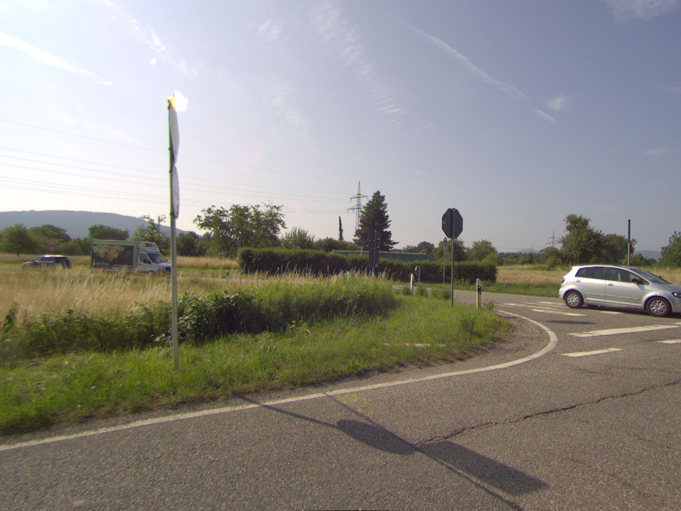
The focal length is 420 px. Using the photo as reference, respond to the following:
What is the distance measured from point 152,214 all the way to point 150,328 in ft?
181

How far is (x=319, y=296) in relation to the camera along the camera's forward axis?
8984 millimetres

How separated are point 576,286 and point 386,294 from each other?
25.3 ft

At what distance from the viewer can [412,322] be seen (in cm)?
850

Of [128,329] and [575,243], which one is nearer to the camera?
[128,329]

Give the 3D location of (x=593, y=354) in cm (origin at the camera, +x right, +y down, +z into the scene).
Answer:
(415, 157, 675)

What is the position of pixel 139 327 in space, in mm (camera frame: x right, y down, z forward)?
(-3248, 1123, 6854)

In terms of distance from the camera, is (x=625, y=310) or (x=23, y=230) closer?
(x=625, y=310)

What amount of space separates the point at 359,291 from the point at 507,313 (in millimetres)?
5575

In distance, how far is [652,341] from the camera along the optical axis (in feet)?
27.0

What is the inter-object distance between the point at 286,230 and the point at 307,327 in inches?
2025

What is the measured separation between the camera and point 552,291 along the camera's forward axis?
18.6m

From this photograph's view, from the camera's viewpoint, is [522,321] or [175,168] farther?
[522,321]

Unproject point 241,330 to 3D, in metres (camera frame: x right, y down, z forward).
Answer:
(-1.79, 1.30, 7.63)

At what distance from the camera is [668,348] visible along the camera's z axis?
7.61 metres

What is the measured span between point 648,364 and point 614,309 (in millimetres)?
8949

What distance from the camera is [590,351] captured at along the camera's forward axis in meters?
7.09

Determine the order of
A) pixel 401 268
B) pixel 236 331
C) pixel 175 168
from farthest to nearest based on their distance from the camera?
pixel 401 268
pixel 236 331
pixel 175 168

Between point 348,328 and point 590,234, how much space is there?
203 ft

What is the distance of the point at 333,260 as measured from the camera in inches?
1428

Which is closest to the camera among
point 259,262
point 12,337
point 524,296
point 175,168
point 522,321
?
point 175,168

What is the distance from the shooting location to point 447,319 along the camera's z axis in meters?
8.98

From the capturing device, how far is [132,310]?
7217 mm
